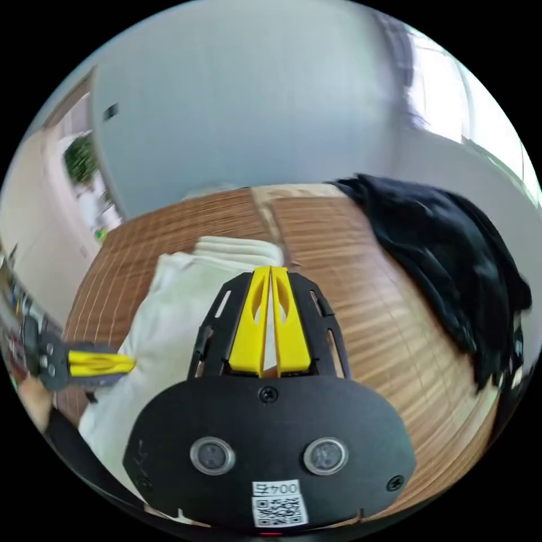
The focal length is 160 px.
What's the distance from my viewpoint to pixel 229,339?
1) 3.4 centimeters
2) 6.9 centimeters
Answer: 2
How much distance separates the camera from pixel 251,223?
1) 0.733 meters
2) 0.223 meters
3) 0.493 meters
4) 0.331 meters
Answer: 3
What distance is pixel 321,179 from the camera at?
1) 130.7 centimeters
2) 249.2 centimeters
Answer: 1
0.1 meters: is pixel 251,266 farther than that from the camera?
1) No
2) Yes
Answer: 2
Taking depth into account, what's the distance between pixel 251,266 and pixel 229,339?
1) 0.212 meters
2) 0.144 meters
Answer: 1
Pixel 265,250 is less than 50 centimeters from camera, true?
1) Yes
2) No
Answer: 1
